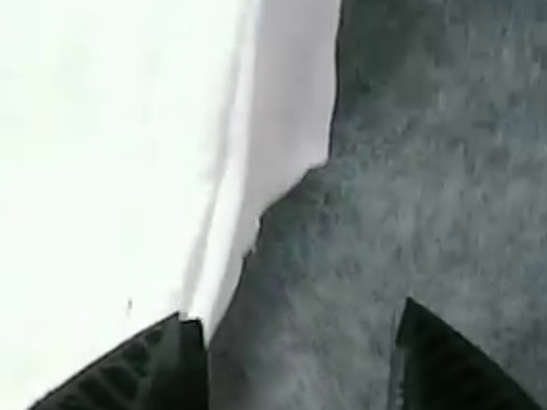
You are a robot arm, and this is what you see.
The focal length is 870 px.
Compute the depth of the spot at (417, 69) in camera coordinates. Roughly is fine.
about 17 cm
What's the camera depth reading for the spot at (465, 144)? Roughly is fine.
about 17 cm
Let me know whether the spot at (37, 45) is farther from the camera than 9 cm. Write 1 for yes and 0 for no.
1
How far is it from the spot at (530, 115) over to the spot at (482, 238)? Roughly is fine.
about 3 cm
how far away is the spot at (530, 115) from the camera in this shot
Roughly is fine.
about 17 cm
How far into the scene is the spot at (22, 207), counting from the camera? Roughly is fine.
about 17 cm
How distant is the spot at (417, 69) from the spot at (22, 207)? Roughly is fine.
about 8 cm
